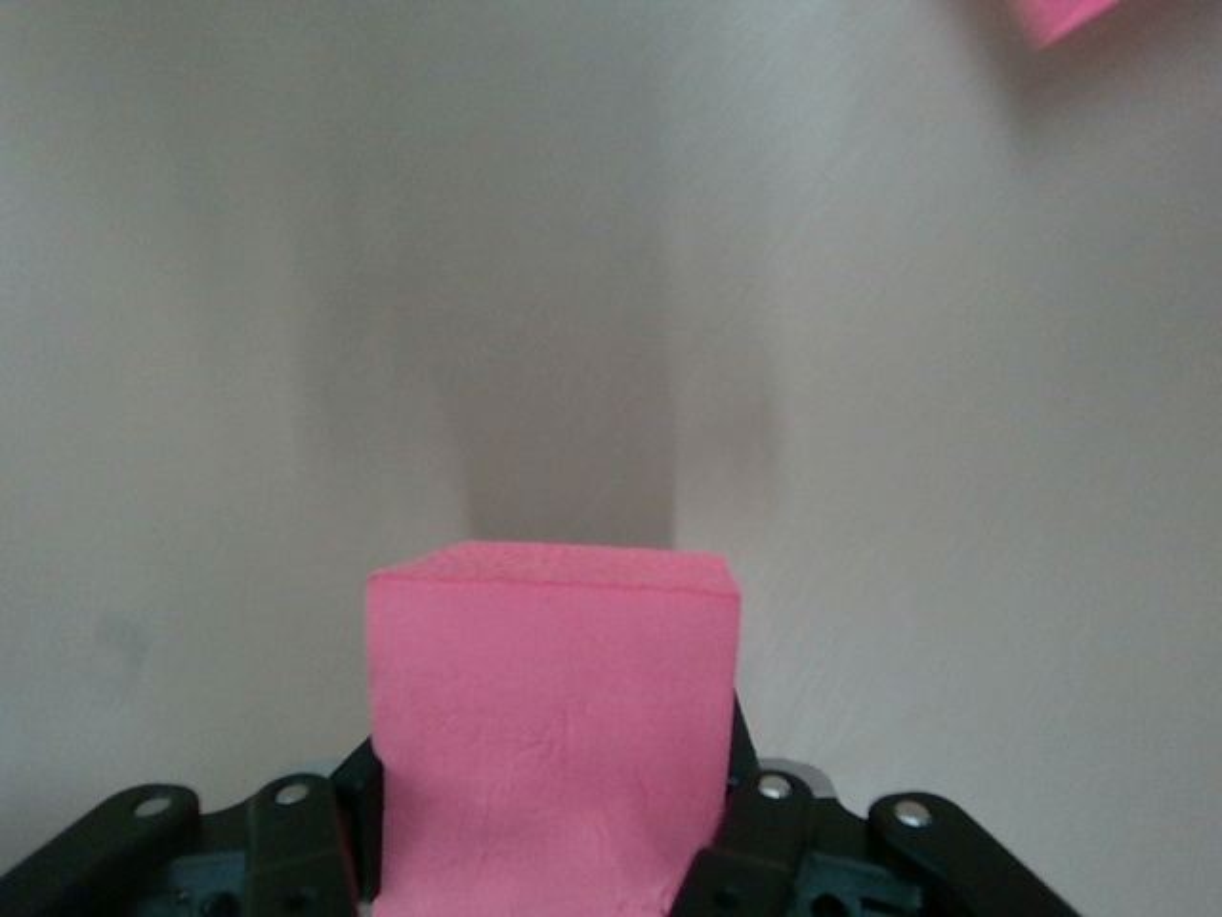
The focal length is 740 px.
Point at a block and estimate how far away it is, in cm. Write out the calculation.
Position in the image: (554, 679)
Opposite edges: (373, 729), (730, 729)
Size in the image = 730 − 373 = 357 px
Physical size ≈ 5.7 cm
Distance = focal length × physical size / size in the image = 740 × 5.7 / 357 = 11.8 cm
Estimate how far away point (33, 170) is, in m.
0.244
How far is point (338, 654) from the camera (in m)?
0.244
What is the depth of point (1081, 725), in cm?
21.9
